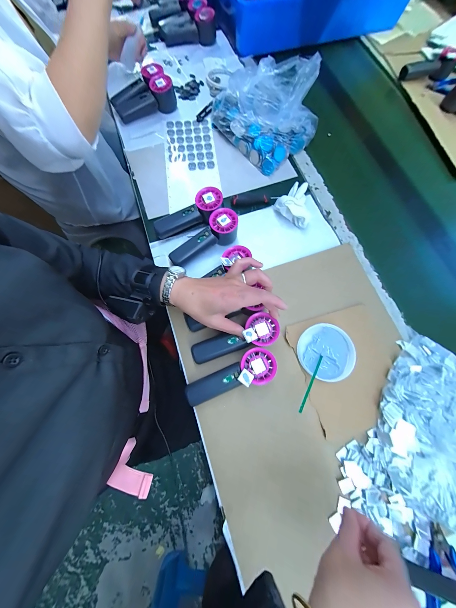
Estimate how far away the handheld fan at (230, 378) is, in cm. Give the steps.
Opposite edges: (185, 391), (276, 361)
Physical size ~ 16.3 cm
Apparent size = sqrt((276 - 185)**2 + (391 - 361)**2) = 96 px
Focal length ~ 200 px
Depth = focal length * physical size / apparent size = 200 * 16.3 / 96 = 34.0 cm
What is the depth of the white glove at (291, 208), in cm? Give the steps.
Opposite edges: (296, 181), (297, 227)
Physical size ~ 10.2 cm
Apparent size = sqrt((297 - 296)**2 + (227 - 181)**2) = 46 px
Depth = focal length * physical size / apparent size = 200 * 10.2 / 46 = 44.3 cm
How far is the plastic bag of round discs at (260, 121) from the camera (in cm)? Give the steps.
Opposite edges: (269, 55), (269, 175)
Physical size ~ 29.0 cm
Apparent size = 175 - 55 = 120 px
Depth = focal length * physical size / apparent size = 200 * 29.0 / 120 = 48.3 cm
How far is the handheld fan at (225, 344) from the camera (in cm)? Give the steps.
Opposite edges: (191, 348), (279, 325)
Physical size ~ 15.6 cm
Apparent size = sqrt((279 - 191)**2 + (348 - 325)**2) = 91 px
Depth = focal length * physical size / apparent size = 200 * 15.6 / 91 = 34.3 cm
